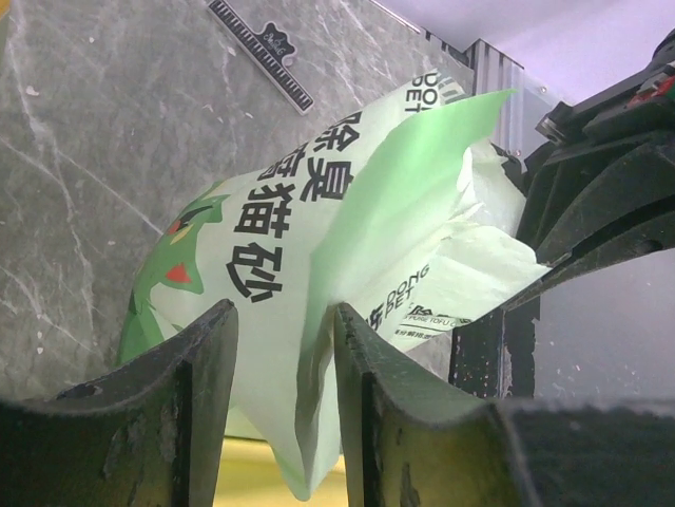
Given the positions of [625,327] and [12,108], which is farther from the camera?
[625,327]

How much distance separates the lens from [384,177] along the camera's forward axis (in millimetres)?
140

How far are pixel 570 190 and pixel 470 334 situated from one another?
30.1 cm

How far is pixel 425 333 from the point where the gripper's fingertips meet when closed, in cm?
14.5

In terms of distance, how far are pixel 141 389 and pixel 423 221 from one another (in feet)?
0.389

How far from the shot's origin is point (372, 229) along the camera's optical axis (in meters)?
0.145

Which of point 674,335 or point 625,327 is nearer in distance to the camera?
point 625,327

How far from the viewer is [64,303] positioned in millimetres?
318

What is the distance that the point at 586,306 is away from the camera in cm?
62.6

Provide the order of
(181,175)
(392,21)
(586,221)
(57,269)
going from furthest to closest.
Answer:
(392,21)
(181,175)
(57,269)
(586,221)

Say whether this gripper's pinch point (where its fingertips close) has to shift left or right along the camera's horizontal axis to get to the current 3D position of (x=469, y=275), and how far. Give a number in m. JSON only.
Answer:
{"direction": "right", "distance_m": 0.082}

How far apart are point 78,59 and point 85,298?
21.2 centimetres

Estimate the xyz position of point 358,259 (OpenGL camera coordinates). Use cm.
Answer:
(0.6, -0.2, -14.6)

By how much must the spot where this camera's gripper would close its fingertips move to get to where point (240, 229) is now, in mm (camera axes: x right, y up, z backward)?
(-21, 28, -30)

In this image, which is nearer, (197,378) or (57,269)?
(197,378)

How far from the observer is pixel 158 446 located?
6.8cm

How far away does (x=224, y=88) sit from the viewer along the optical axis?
0.445m

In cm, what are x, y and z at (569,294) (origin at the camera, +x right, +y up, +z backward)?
(30.1, -5.3, -61.5)

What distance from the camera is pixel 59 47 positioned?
1.223 feet

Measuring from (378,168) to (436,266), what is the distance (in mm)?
91

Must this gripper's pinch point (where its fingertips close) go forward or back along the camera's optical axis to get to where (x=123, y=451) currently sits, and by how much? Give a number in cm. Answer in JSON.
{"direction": "back", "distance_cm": 9.2}

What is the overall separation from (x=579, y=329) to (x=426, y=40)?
17.15 inches

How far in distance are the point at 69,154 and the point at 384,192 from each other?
1.043ft

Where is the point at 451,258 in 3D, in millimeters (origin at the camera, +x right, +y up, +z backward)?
(53, -2, -218)

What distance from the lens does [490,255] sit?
220 millimetres

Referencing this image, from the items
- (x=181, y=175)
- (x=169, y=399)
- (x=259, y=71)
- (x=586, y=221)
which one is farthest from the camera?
(x=259, y=71)

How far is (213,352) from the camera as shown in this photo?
0.354 ft
